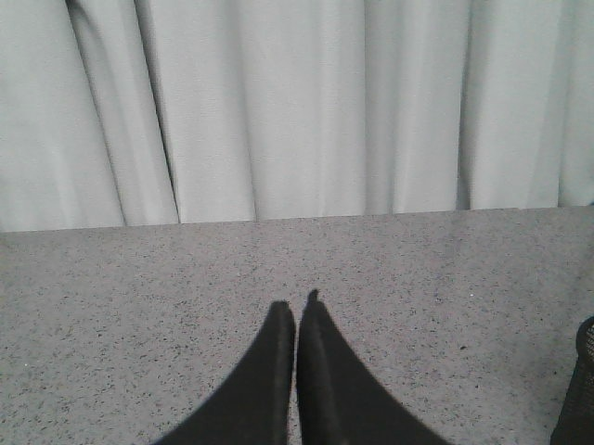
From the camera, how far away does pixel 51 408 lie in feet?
1.17

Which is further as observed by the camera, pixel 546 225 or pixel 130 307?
pixel 546 225

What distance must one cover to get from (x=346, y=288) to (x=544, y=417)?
0.686 ft

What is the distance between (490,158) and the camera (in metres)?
0.64

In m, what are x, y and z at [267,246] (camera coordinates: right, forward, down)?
(-0.038, 0.572, 0.053)

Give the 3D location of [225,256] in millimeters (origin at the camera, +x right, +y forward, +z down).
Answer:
(-87, 552, 63)

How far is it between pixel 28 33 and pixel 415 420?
1.970ft

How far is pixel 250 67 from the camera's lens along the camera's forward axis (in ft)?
1.92

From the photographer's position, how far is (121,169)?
599 mm

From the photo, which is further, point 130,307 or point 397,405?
point 130,307

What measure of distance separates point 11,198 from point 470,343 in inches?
22.86

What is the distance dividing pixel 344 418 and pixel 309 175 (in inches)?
22.41

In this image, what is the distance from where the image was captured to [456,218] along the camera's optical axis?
2.093 ft

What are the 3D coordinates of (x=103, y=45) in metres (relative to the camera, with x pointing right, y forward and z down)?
(-0.226, 0.538, -0.185)

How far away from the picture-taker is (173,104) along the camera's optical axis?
0.56m

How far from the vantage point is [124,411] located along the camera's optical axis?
35.4cm

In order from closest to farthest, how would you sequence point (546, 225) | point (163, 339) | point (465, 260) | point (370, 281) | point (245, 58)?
point (163, 339), point (370, 281), point (465, 260), point (245, 58), point (546, 225)

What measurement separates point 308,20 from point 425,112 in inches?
7.44

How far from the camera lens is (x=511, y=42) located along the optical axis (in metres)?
0.57

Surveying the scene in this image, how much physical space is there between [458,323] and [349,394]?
0.41 meters

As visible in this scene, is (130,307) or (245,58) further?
(245,58)

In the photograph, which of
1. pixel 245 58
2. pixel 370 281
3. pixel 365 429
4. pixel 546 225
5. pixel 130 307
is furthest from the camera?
pixel 546 225

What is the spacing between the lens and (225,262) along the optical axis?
0.54 metres
